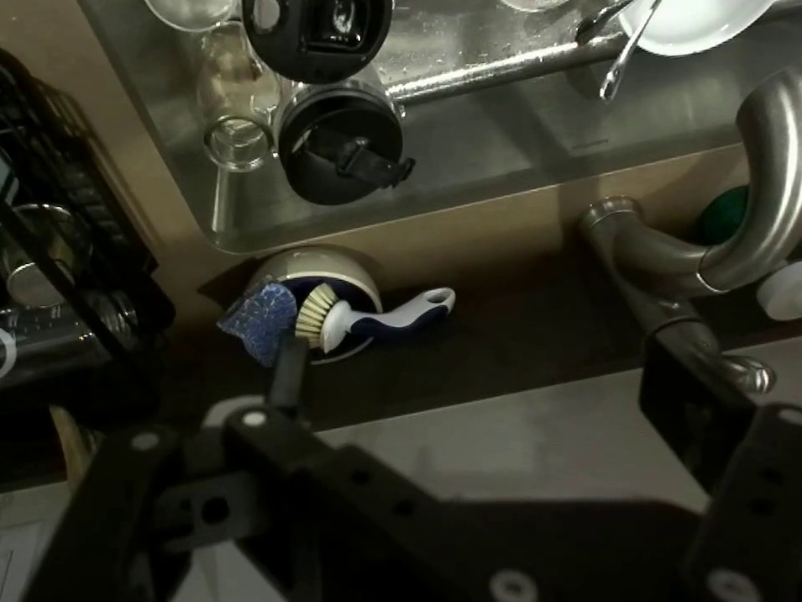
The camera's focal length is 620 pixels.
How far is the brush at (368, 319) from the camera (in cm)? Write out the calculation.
Real span: about 12.7 cm
Edge pixels: (298, 317), (435, 322)
Span in the image = sqrt((435 - 298)^2 + (322 - 317)^2) = 137 px
Distance = focal length * real span / span in the image = 620 * 12.7 / 137 = 57.5 cm
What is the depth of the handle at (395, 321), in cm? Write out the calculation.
Real span: about 9.7 cm
Edge pixels: (357, 334), (454, 302)
Span in the image = sqrt((454 - 357)^2 + (334 - 302)^2) = 102 px
Distance = focal length * real span / span in the image = 620 * 9.7 / 102 = 59.0 cm
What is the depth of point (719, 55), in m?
0.612
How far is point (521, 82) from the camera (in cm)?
64.3
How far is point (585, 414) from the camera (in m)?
0.564
